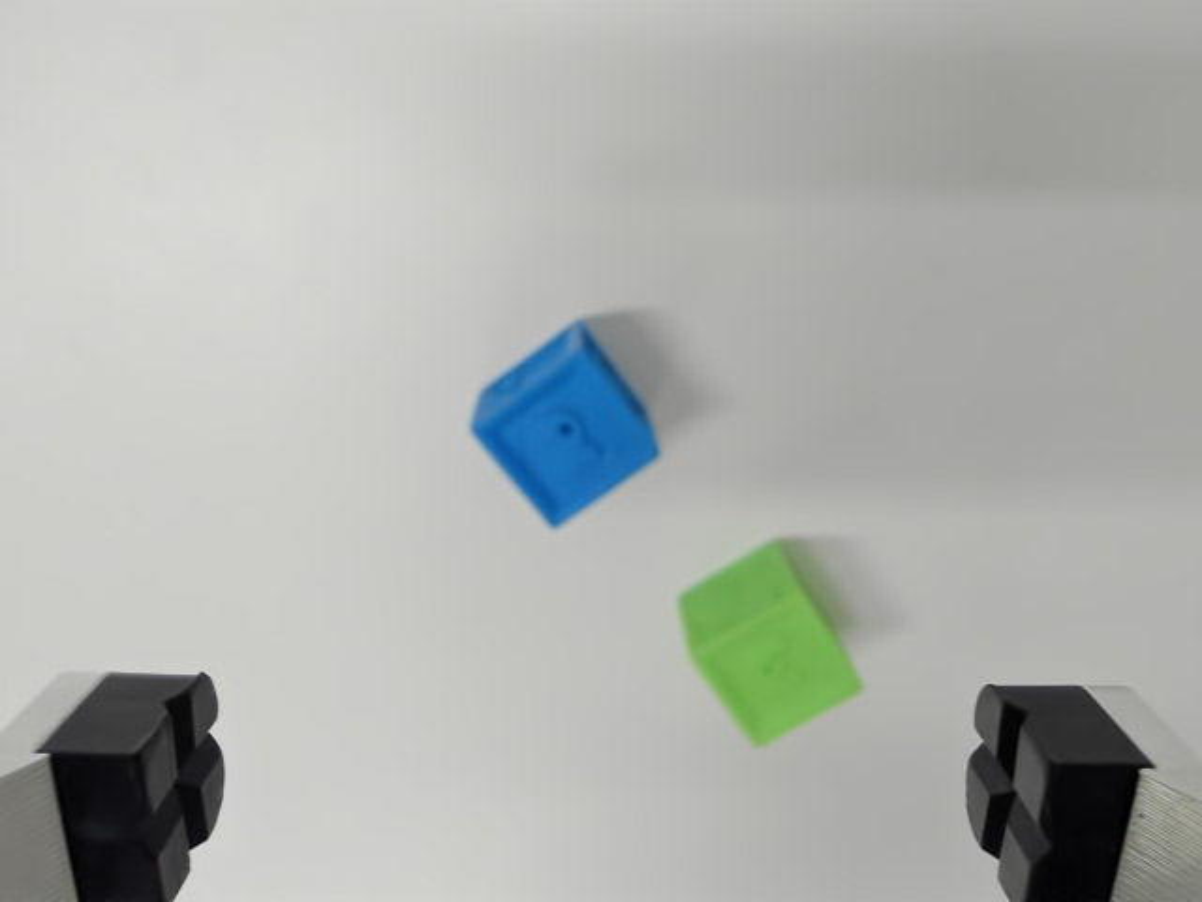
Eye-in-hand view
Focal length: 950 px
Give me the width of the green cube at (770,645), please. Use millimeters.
about 55 mm
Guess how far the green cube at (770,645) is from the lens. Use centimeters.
about 39.7 cm
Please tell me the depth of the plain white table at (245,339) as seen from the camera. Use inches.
about 15.6 in
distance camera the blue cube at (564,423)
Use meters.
about 0.362 m
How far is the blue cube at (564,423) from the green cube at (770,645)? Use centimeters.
about 12.9 cm
